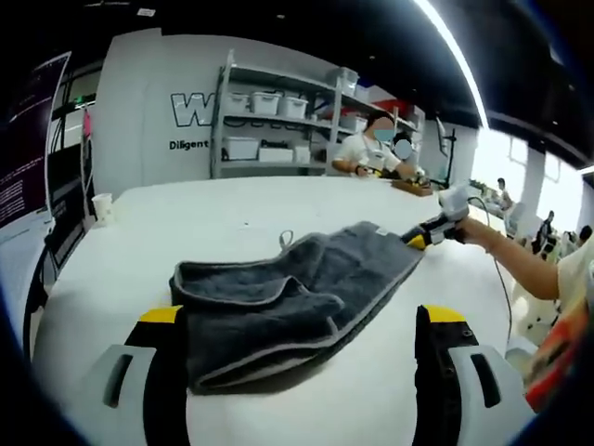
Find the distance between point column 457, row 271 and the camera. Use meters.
0.34m

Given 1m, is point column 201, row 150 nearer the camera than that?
no

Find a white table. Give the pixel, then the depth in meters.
column 204, row 218, 0.48m

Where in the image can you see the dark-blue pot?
I'd need a view that shows the dark-blue pot, and this one doesn't.

